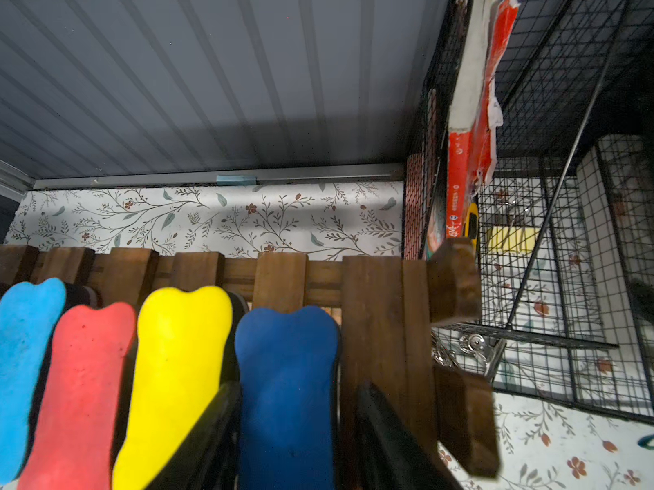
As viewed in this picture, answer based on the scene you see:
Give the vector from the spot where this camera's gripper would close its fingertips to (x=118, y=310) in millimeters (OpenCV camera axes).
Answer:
(-75, -24, 7)

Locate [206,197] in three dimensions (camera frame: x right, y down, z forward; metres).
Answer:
(-0.213, -0.077, 0.463)

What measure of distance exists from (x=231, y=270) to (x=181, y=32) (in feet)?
0.872

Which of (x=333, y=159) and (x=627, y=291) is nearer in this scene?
(x=627, y=291)

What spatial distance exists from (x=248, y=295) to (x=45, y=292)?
0.292ft

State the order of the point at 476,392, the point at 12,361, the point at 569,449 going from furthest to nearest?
1. the point at 569,449
2. the point at 12,361
3. the point at 476,392

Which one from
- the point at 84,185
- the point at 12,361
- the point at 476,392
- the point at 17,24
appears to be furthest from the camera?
the point at 84,185

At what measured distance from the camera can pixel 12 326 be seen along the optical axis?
107mm

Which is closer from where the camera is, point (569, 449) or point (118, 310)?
point (118, 310)

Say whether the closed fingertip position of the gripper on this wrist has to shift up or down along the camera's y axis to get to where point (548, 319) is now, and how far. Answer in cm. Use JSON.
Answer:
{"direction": "down", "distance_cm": 3.5}

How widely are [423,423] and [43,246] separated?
678 millimetres

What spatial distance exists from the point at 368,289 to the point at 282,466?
65 millimetres

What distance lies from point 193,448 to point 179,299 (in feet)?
0.180

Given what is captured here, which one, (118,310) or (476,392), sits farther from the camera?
(118,310)

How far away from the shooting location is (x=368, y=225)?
0.418 metres

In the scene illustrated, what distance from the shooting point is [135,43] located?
27.0cm

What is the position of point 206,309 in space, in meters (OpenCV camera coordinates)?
(-0.047, 0.023, 0.101)

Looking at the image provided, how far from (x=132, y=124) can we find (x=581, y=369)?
64.5 cm

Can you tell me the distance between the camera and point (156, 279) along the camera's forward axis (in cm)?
13.4

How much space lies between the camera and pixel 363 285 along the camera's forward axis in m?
0.118

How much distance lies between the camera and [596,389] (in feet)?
1.106

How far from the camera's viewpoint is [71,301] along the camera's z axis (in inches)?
4.39

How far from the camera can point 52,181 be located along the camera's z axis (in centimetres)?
51.4

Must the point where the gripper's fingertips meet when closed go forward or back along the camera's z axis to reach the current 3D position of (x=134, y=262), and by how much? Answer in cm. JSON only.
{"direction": "forward", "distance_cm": 3.6}

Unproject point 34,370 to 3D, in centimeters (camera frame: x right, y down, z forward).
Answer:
(-11.7, 4.7, 9.9)

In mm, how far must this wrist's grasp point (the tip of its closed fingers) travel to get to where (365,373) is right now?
26

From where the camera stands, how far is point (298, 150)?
423 millimetres
